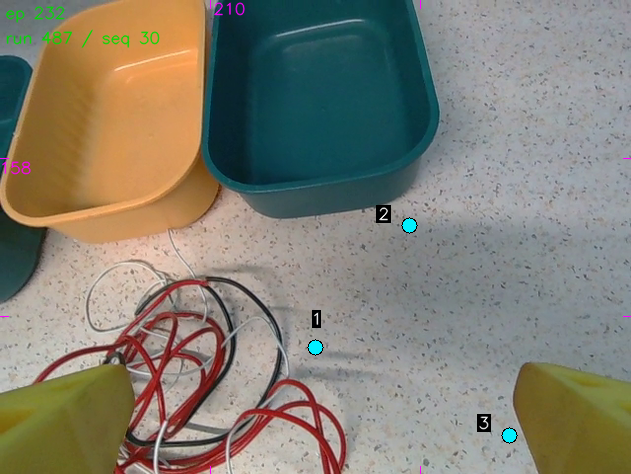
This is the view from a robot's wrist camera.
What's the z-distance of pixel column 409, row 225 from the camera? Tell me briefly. In this image, the depth of pixel column 409, row 225 is roughly 29.0 cm.
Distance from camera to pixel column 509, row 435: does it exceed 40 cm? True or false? false
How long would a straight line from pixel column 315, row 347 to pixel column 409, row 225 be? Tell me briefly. The real-world distance between pixel column 315, row 347 and pixel column 409, row 225 is approximately 11.3 cm.
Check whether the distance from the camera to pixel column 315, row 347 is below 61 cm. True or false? true
